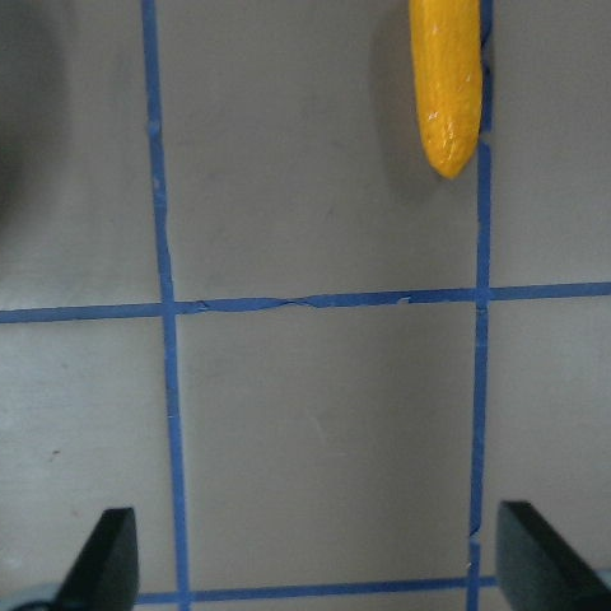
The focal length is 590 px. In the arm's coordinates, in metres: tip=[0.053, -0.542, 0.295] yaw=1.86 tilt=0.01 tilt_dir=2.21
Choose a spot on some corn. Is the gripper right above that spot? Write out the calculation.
Corn: at (448, 83)
Going straight down, the gripper lands at: (282, 347)
Error right in the picture ≈ 0.110 m
Error up in the picture ≈ 0.181 m
Picture right, in the arm's axes = (cos(yaw), sin(yaw)) = (cos(1.86), sin(1.86)) = (-0.285, 0.958)
Picture up, in the arm's axes = (-sin(yaw), cos(yaw)) = (-0.958, -0.285)
Move = error right * picture right + error up * picture up = 0.110 * (-0.285, 0.958) + 0.181 * (-0.958, -0.285) = (-0.205, 0.054) m
Goal = tip + move = (0.053, -0.542) + (-0.205, 0.054) = (-0.152, -0.488) m
Distance to move = sqrt((-0.205)^2 + 0.054^2) = 0.212 m
Lined up (within 0.02 m)? 0.212 >= 0.02, so no
